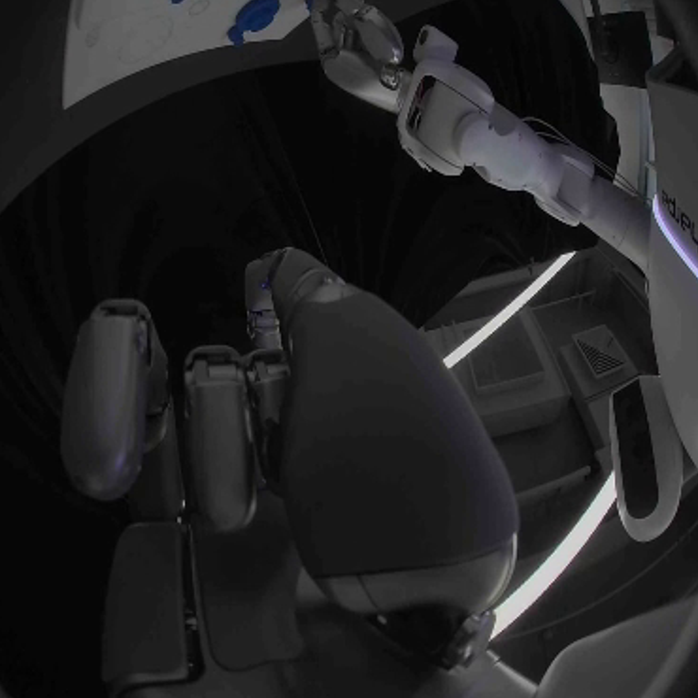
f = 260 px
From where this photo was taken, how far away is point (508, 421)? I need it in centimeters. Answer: 218.9 centimeters.
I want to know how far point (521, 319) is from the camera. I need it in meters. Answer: 2.249 meters.
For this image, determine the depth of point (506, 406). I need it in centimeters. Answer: 213.0 centimeters.
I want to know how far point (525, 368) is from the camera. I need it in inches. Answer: 84.5 inches.
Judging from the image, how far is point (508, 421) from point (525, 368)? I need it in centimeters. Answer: 43.2 centimeters.
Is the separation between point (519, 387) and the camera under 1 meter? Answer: Nope.
